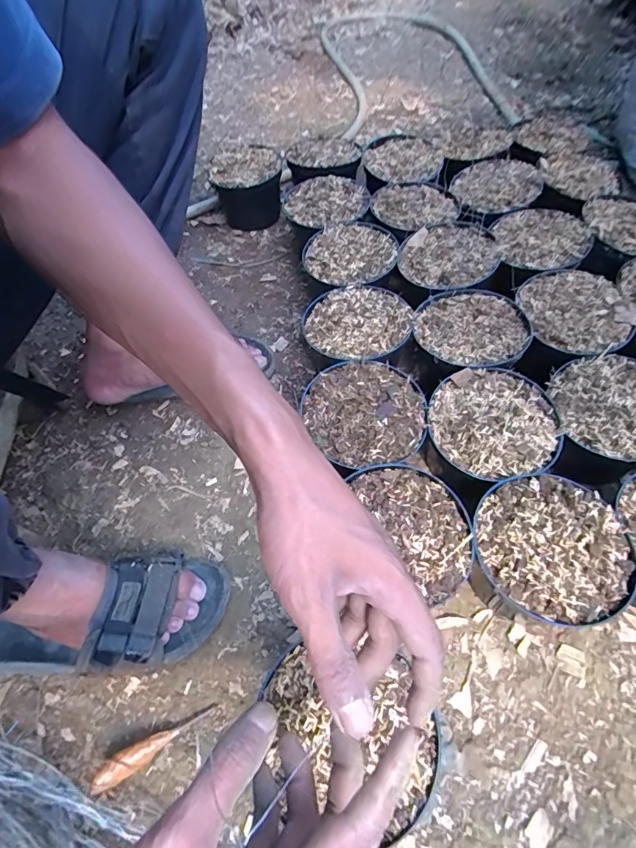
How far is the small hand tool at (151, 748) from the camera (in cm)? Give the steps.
Edge pixels: (89, 786), (217, 707)
Real size across the line of sight ≈ 14.5 cm
Apparent size = √((217 − 89)² + (786 − 707)²) = 150 px
Focal length ≈ 430 px
Distance = focal length × real size / apparent size = 430 × 14.5 / 150 = 41.6 cm
